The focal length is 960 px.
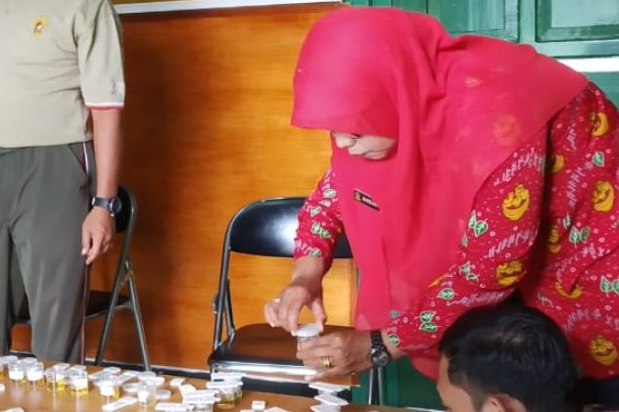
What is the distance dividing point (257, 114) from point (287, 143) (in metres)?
0.17

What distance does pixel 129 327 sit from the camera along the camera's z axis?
402 cm

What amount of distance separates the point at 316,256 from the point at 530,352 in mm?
719

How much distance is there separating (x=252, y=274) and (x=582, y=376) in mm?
2066

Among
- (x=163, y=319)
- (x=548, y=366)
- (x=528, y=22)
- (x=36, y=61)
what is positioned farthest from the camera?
(x=163, y=319)

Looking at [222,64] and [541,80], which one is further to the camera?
[222,64]

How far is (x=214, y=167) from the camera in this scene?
12.4 ft

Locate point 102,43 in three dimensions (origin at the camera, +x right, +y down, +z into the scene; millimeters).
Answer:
(-616, -485, 2809)

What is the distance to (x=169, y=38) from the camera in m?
3.77

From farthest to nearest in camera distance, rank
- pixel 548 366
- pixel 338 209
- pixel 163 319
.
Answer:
pixel 163 319 → pixel 338 209 → pixel 548 366

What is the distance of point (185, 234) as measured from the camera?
387cm

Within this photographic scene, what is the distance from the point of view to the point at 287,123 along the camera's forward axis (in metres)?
3.62

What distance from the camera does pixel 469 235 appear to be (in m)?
1.62

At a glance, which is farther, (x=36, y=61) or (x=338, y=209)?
(x=36, y=61)

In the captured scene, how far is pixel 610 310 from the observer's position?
1742 millimetres

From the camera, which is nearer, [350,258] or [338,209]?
[338,209]

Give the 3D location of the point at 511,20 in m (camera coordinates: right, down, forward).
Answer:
(0.68, -0.63, 3.37)

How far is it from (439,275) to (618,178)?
36 centimetres

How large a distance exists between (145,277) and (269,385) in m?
1.21

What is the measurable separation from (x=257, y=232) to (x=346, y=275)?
57cm

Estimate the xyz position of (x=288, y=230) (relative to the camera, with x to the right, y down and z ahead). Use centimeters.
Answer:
(-7, 8, 318)

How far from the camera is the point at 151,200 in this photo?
12.8 ft

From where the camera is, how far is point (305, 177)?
3657 mm
